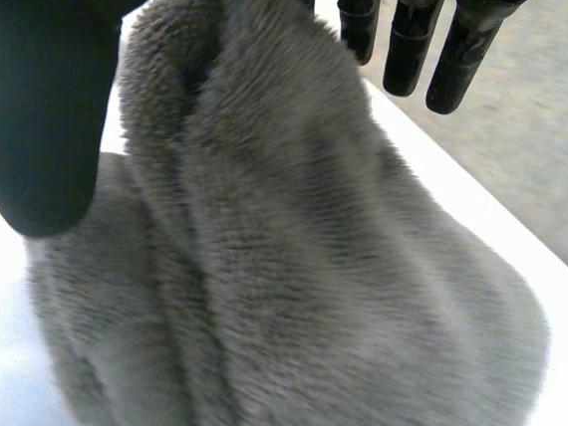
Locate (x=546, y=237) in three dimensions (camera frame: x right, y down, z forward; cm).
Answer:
(38.0, 3.5, 56.8)

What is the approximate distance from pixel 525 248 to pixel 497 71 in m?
0.293

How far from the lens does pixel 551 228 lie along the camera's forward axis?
1.852ft

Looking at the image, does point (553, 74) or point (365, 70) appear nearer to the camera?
point (553, 74)

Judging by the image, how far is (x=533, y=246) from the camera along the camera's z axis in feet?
1.784

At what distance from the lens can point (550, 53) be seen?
57.0 centimetres

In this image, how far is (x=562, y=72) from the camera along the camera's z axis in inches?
21.96

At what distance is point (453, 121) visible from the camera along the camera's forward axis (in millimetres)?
676

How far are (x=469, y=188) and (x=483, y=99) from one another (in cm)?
15.9

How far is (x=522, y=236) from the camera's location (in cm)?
55.6

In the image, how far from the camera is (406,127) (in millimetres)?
690

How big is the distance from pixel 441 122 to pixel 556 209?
9.08 inches

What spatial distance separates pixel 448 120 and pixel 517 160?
0.444 feet

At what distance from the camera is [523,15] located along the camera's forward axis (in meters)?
0.597

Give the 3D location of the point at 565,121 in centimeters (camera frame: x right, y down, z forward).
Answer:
(40.2, -13.0, 55.5)
